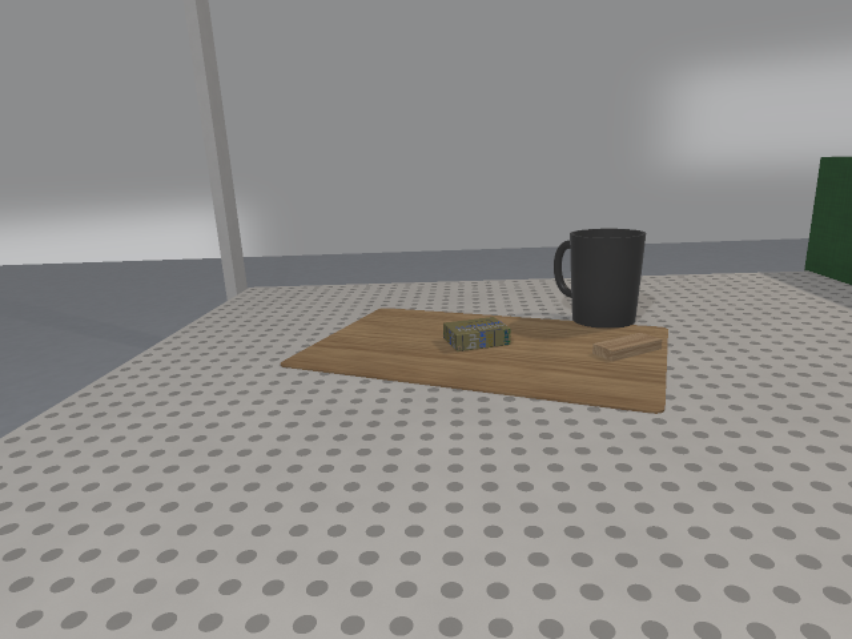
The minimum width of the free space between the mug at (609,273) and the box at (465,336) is 98 mm.
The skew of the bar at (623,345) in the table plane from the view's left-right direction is 26 degrees.
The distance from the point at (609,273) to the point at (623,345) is 99 mm.
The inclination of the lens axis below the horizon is 16 degrees.
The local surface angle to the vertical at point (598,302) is 3 degrees.
